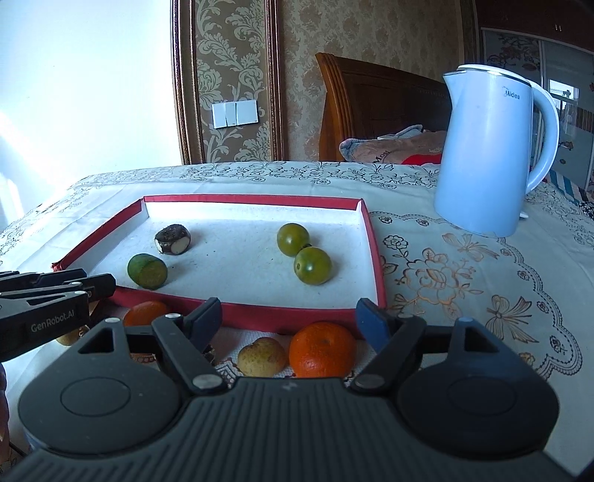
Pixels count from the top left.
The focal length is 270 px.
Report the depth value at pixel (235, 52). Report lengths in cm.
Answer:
81.7
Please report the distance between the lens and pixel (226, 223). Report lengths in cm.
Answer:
35.7
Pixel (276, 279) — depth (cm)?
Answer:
25.7
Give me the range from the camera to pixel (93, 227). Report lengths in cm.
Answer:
37.0
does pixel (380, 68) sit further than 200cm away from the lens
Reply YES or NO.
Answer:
NO
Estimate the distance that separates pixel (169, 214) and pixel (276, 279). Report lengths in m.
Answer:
0.214
